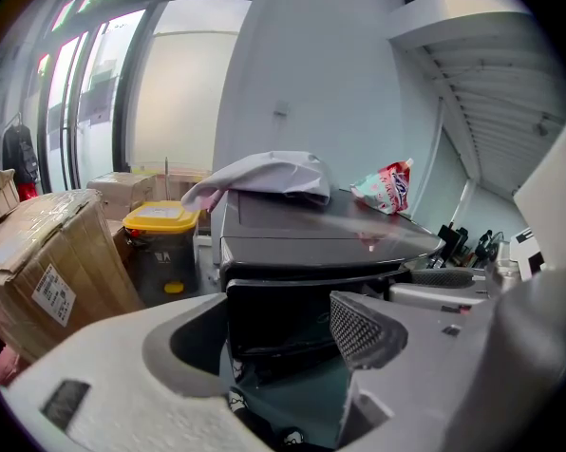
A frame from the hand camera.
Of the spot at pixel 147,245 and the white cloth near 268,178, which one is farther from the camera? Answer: The spot at pixel 147,245
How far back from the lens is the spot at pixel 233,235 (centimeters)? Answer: 12.9cm
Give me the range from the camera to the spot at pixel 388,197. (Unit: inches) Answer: 15.2in
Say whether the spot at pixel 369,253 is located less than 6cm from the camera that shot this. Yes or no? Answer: No
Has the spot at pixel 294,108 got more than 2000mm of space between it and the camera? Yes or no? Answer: No
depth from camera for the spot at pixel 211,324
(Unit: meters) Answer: 0.078m
